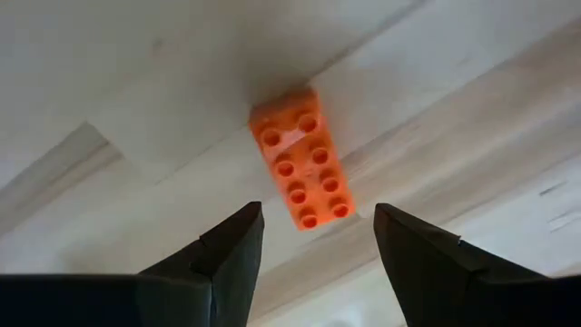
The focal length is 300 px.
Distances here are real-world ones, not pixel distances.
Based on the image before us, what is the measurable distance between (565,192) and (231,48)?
21.4 centimetres

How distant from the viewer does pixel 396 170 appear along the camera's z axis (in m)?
0.164

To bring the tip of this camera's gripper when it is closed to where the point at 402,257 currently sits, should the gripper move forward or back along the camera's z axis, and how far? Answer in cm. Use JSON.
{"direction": "back", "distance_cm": 2.5}

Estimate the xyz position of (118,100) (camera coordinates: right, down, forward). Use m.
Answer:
(-0.081, -0.030, 0.134)

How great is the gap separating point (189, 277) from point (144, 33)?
0.109 metres

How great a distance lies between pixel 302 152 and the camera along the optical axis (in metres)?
0.131

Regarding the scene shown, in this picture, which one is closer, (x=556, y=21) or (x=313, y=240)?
(x=556, y=21)

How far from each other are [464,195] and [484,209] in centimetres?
2.0

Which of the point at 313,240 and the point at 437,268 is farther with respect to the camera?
the point at 313,240

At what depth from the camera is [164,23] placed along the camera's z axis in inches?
4.74

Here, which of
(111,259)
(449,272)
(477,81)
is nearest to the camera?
(449,272)

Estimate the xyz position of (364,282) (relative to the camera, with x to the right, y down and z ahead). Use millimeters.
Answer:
(49, 82, 207)

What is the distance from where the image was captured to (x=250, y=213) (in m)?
0.096

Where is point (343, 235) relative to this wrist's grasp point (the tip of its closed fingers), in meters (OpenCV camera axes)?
(0.020, 0.025, 0.075)

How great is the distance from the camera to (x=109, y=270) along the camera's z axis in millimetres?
183

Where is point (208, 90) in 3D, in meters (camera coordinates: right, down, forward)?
(-0.040, -0.035, 0.135)

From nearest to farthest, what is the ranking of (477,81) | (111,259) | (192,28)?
(192,28) → (477,81) → (111,259)

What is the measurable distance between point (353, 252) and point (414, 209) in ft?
0.157

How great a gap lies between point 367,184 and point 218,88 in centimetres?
9.4

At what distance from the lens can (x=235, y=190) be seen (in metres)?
0.162

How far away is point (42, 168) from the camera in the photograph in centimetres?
14.7

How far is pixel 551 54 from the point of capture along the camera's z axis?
14.0cm

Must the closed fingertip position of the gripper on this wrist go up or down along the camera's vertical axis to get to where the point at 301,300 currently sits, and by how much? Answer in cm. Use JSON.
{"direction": "down", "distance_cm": 7.8}

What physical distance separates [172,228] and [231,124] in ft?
0.243

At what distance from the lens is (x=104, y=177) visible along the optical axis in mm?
152

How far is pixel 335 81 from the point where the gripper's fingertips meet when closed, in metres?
0.065

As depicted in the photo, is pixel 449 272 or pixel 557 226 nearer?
pixel 449 272
